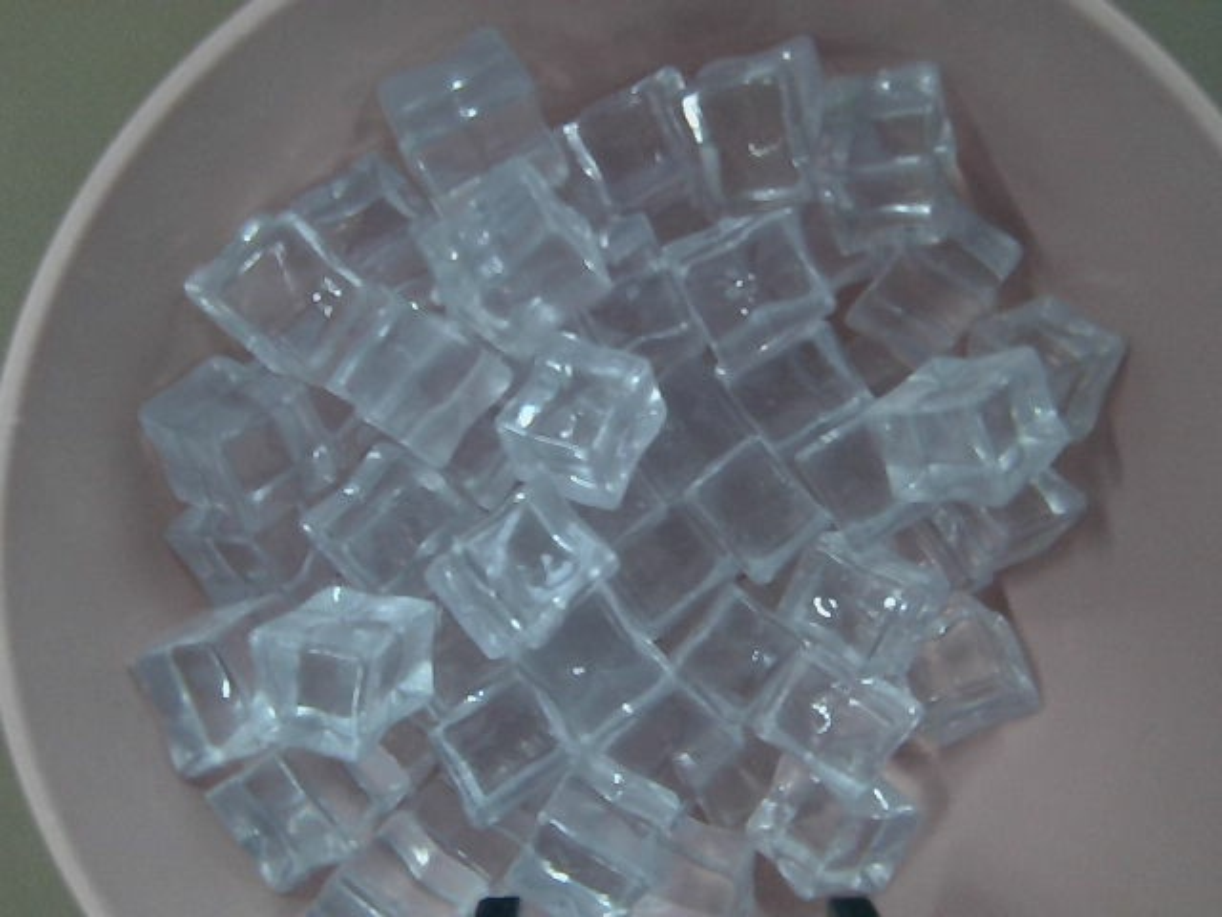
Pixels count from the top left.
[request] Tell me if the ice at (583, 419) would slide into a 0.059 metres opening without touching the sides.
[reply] yes
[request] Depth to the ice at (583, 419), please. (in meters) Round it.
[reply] 0.16
